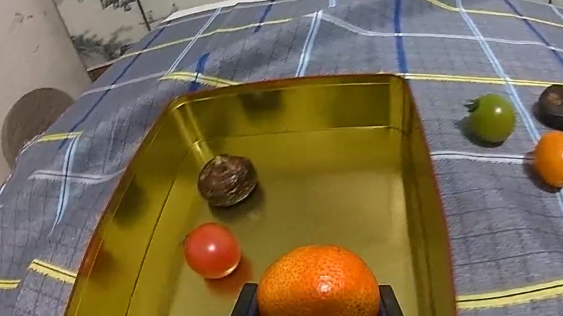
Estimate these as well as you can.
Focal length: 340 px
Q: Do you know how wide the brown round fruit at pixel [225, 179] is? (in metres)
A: That'd be about 0.040 metres.
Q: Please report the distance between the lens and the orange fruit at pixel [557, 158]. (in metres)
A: Roughly 0.180 metres from the viewpoint.
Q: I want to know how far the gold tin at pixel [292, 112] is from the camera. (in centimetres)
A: I'd estimate 24.8 centimetres.
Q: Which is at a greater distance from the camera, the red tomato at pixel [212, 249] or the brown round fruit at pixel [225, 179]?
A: Farther: the brown round fruit
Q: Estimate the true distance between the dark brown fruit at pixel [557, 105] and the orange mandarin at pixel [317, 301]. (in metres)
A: The distance is about 0.263 metres.
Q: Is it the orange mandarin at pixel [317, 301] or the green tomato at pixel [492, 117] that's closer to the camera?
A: Going with the orange mandarin.
